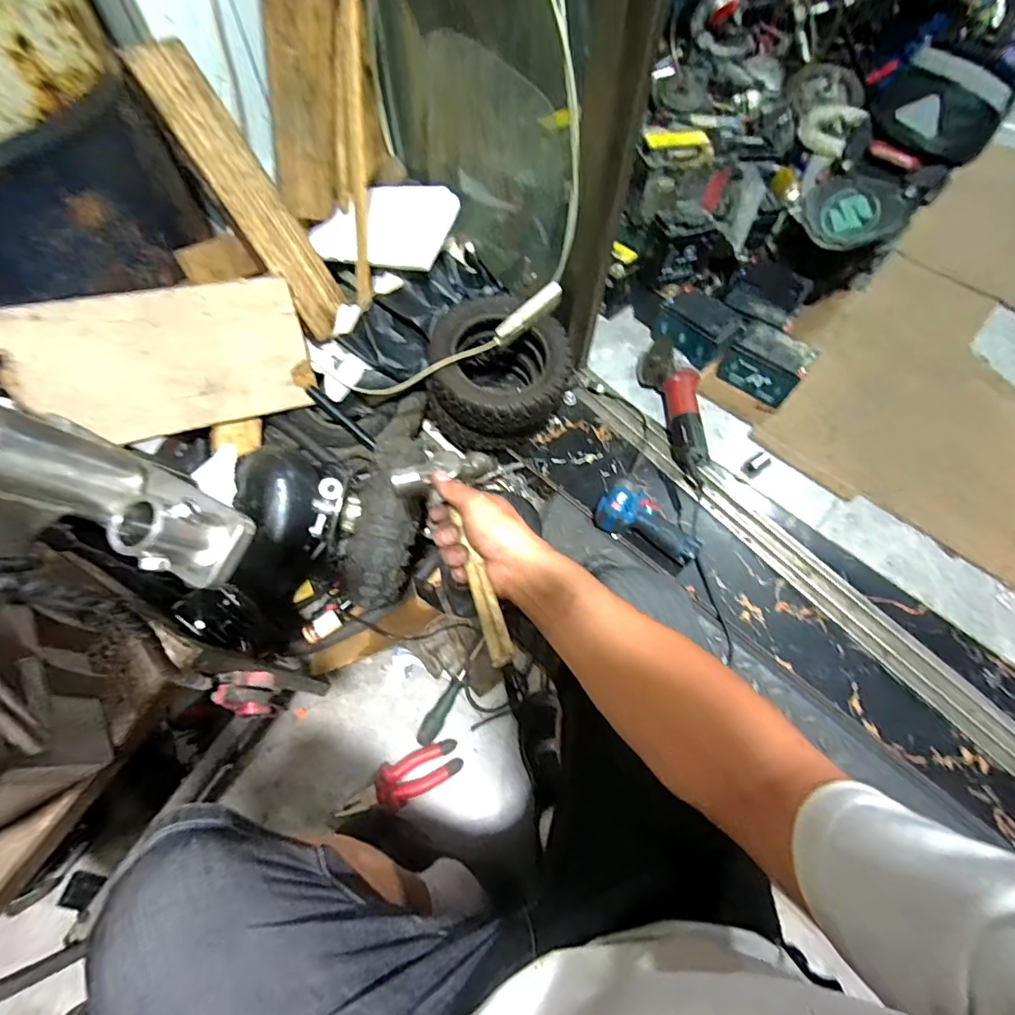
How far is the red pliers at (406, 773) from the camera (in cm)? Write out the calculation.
Opposite edges: (336, 817), (457, 743)
Actual span across the line of sight ≈ 22.3 cm
Apparent span = √((457 - 336)² + (817 - 743)²) = 142 px
Focal length ≈ 480 px
Distance = focal length · actual span / apparent span = 480 · 22.3 / 142 = 75.4 cm
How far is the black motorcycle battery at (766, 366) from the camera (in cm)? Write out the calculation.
Opposite edges: (731, 342), (799, 384)
Actual span across the line of sight ≈ 16.7 cm
Apparent span = √((799 - 731)² + (384 - 342)²) = 80 px
Distance = focal length · actual span / apparent span = 480 · 16.7 / 80 = 100.2 cm
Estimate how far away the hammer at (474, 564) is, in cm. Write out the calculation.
Opposite edges: (401, 468), (511, 664)
Actual span across the line of sight ≈ 22.0 cm
Apparent span = √((511 - 401)² + (664 - 468)²) = 225 px
Distance = focal length · actual span / apparent span = 480 · 22.0 / 225 = 46.9 cm
